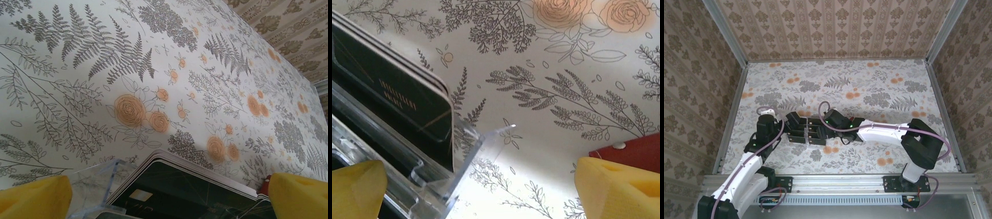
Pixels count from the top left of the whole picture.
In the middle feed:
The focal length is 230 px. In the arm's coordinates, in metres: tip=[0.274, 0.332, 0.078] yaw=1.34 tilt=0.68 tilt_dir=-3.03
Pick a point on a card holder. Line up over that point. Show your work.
Card holder: at (631, 153)
Spot straight below the gripper: (503, 152)
Gap right in the picture ≈ 0.076 m
Gap up in the picture ≈ 0.000 m
Picture right, in the arm's axes = (cos(yaw), sin(yaw)) = (cos(1.34), sin(1.34)) = (0.229, 0.973)
Picture up, in the arm's axes = (-sin(yaw), cos(yaw)) = (-0.973, 0.229)
Move = gap right · picture right + gap up · picture up = 0.076 · (0.229, 0.973) + 0.000 · (-0.973, 0.229) = (0.017, 0.074) m
Goal = tip + move = (0.274, 0.332) + (0.017, 0.074) = (0.291, 0.406) m
Length of the move = √(0.017² + 0.074²) = 0.076 m
Lined up before the move (within 0.02 m)? 0.076 ≥ 0.02, so no
